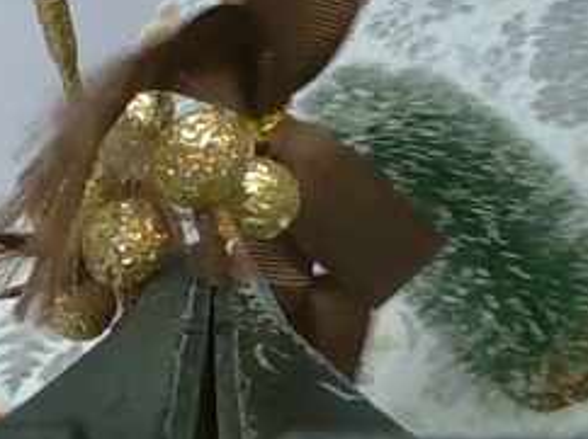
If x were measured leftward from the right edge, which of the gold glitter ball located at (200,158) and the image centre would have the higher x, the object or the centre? the object
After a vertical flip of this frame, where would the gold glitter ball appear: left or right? left
